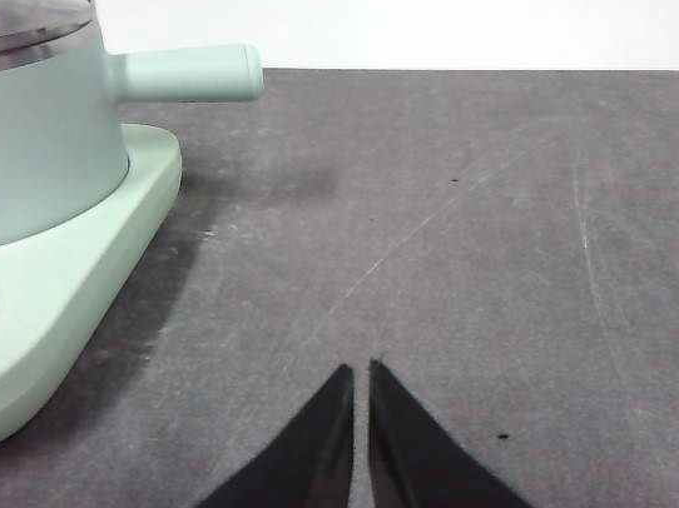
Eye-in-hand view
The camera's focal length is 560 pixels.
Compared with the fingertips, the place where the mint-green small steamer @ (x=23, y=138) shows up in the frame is higher.
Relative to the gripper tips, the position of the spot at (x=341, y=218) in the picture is higher.
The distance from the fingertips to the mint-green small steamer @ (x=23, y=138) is 21.8 cm.
